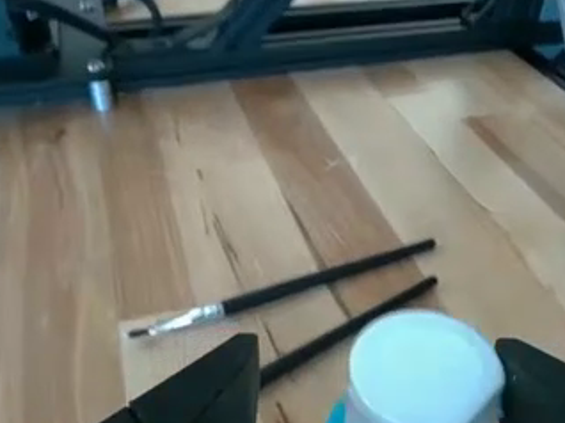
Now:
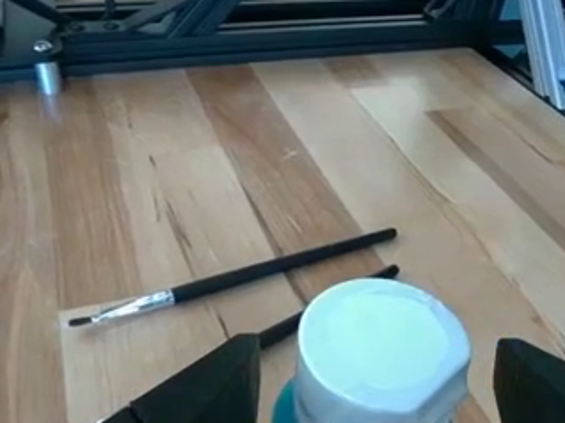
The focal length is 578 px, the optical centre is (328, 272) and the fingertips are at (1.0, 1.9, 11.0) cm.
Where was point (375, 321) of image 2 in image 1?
[419, 352]
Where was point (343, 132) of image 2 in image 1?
[382, 141]
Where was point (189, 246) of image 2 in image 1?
[236, 258]
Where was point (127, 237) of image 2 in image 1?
[178, 250]
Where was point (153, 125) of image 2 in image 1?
[200, 139]
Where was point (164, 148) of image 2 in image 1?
[210, 162]
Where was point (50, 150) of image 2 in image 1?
[105, 166]
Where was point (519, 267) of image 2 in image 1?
[556, 275]
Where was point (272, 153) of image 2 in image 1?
[314, 164]
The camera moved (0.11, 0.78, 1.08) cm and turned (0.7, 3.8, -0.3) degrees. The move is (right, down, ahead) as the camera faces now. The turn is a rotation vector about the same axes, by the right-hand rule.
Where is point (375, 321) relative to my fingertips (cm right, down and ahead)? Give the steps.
Same point in image 1: (419, 352)
Lens distortion: small
Without the rotation = (419, 352) rotated by (-0.7, -3.8, 0.3) degrees = (380, 359)
Parallax in y = 359 − 321 = 38 px
Pixels from centre = 359 − 272 = 87 px
Depth = (focal length × move down − pixels from centre × move ahead) ÷ parallax = (578 × 0.78 − 87 × 1.08) ÷ 38 = (450.84 − 93.96) ÷ 38 = 356.88 ÷ 38 = 9.4 cm
Right of the camera = (x − centre x) × depth ÷ focal length = (375 − 328) × 9.4 ÷ 578 = 0.8 cm
Down from the camera = (y − centre y) × depth ÷ focal length = (321 − 272) × 9.4 ÷ 578 = 0.8 cm
From the fingertips = (right, down, depth) − fingertips = (0.8, 0.8, 9.4) − (1.0, 1.9, 11.0) = (-0.2, -1.1, -1.6) cm
Between the fingers? maybe
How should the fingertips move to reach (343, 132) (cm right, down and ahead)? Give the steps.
Same point in image 1: (382, 141)
Lens distortion: small
Without the rotation = (382, 141) rotated by (-0.7, -3.8, 0.3) degrees = (344, 149)
Parallax in y = 149 − 132 = 17 px
Pixels from centre = 149 − 272 = -123 px
Depth = (focal length × move down − pixels from centre × move ahead) ÷ parallax = (578 × 0.78 − (-123) × 1.08) ÷ 17 = (450.84 − (-132.84)) ÷ 17 = 583.68 ÷ 17 = 34.3 cm
Right of the camera = (x − centre x) × depth ÷ focal length = (343 − 328) × 34.3 ÷ 578 = 0.9 cm
Down from the camera = (y − centre y) × depth ÷ focal length = (132 − 272) × 34.3 ÷ 578 = -8.3 cm
From the fingertips = (right, down, depth) − fingertips = (0.9, -8.3, 34.3) − (1.0, 1.9, 11.0) = (-0.1, -10.2, 23.3) cm
Between the fingers? no
